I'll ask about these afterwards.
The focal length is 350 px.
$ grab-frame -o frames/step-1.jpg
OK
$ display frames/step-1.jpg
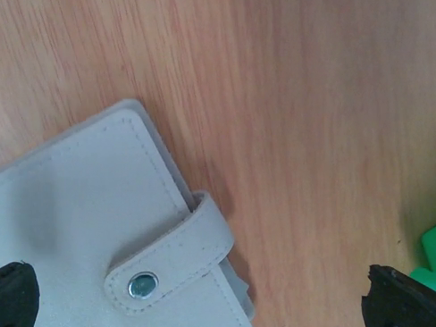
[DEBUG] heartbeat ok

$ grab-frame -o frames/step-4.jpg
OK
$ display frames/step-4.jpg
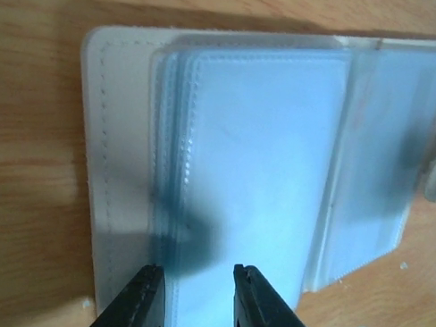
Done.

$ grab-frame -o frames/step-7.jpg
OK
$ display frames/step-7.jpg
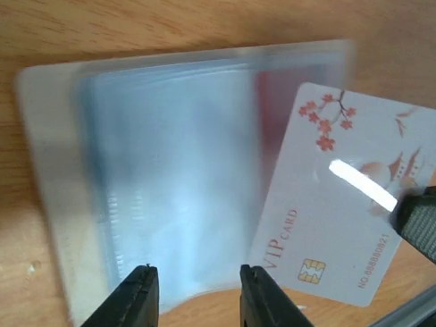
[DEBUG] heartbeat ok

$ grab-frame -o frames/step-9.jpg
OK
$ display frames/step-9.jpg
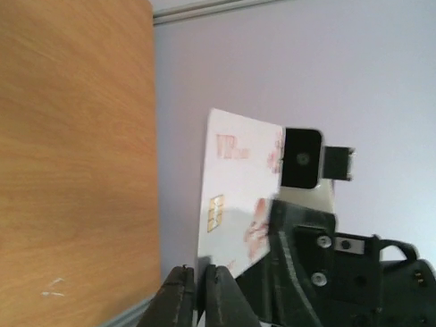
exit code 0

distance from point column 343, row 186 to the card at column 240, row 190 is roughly 28.2 inches
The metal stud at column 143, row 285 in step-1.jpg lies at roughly 4.5 inches from the camera.
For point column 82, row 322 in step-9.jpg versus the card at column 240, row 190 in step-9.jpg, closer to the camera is the card at column 240, row 190 in step-9.jpg.
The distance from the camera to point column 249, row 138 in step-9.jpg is 4.5 inches.
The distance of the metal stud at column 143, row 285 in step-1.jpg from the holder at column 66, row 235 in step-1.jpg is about 1.2 inches.
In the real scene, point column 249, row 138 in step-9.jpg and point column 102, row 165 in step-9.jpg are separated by 20.3 inches, point to point.
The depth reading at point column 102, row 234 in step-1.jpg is 4.3 inches.
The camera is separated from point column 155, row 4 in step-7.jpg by 4.6 inches.
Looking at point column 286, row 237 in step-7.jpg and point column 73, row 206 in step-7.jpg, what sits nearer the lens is point column 73, row 206 in step-7.jpg.
